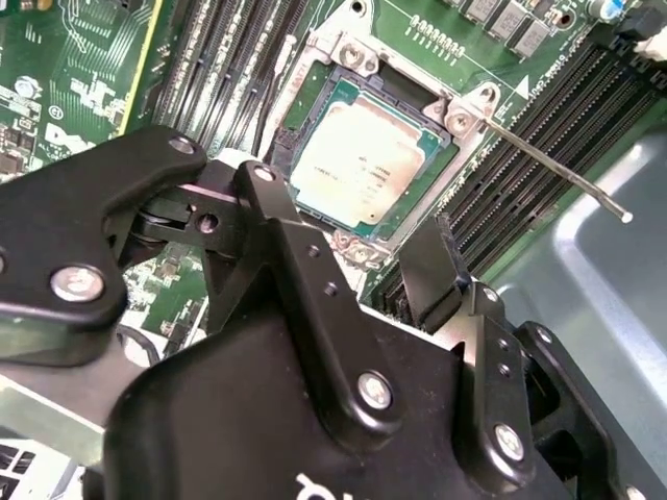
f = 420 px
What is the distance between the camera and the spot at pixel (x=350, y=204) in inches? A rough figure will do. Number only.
7

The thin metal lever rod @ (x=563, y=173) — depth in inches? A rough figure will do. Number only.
5

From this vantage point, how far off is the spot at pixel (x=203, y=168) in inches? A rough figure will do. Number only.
4

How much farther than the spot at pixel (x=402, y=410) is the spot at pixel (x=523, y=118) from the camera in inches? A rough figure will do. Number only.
4

